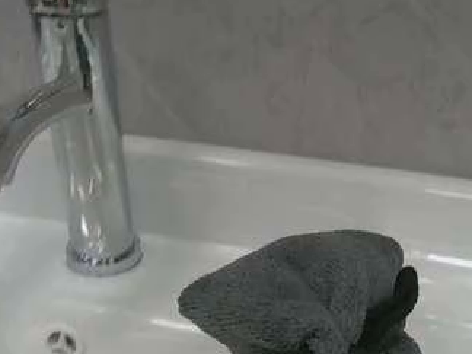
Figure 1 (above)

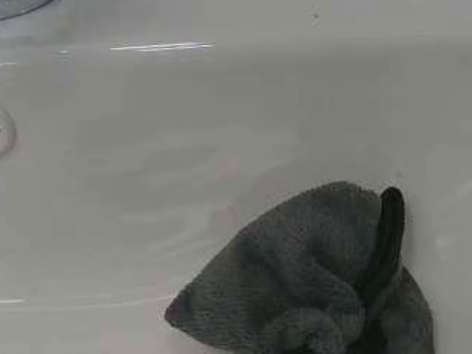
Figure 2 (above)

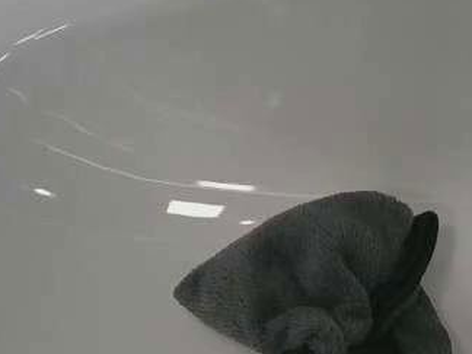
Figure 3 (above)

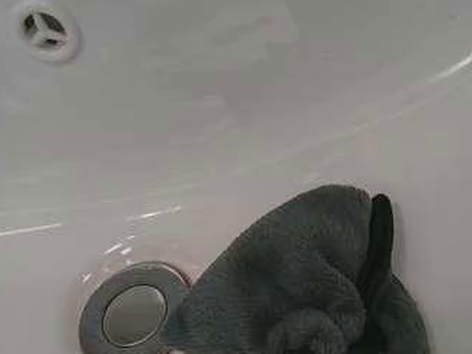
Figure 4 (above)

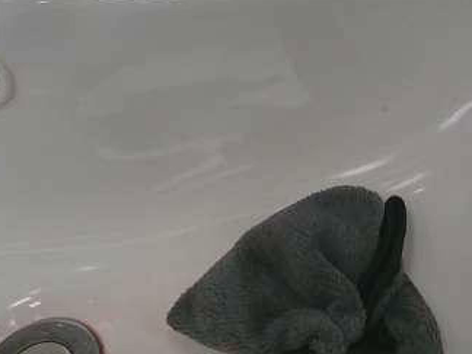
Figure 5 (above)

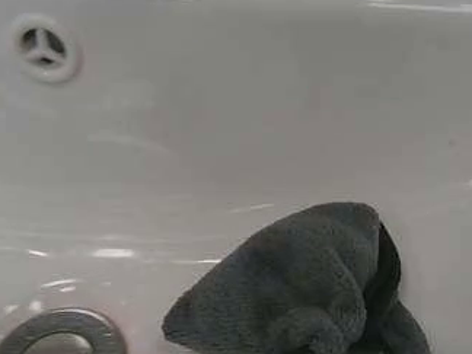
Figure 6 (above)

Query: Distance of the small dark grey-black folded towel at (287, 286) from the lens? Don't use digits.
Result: twenty-one centimetres
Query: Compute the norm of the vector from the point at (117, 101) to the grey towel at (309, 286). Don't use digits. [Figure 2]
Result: eleven centimetres
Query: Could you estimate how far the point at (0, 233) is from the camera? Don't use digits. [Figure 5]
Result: thirty centimetres
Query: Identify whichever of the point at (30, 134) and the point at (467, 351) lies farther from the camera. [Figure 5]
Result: the point at (30, 134)
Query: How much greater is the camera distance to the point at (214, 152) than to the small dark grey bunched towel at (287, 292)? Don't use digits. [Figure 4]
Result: nine centimetres
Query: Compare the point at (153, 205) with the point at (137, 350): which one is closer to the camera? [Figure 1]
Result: the point at (137, 350)
